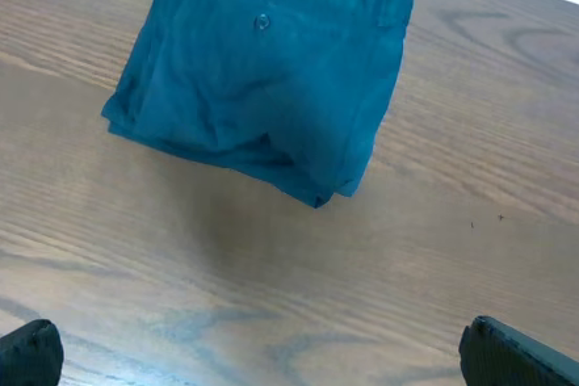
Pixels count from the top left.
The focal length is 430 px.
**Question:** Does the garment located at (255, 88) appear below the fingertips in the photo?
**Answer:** No

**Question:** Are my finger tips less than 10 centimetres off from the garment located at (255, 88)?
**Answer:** No

